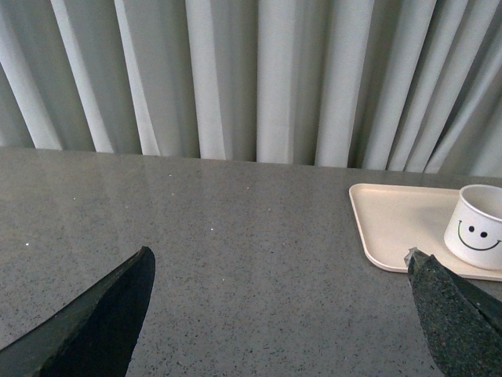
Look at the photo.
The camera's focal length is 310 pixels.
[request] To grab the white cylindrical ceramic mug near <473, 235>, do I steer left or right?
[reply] Going by the photo, right.
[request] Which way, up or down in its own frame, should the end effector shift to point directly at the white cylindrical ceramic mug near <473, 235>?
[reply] The gripper should go down.
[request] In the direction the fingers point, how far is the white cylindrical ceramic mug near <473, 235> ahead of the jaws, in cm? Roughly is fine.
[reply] Estimated 26 centimeters.
